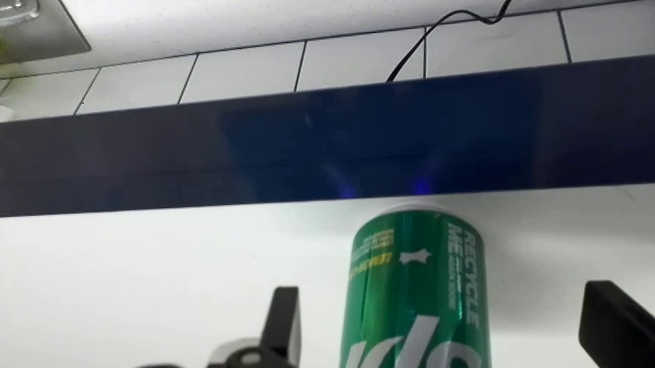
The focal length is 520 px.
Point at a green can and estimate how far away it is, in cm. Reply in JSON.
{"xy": [415, 349], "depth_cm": 17.7}
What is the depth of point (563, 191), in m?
0.198
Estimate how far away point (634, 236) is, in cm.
21.5
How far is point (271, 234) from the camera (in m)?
0.240
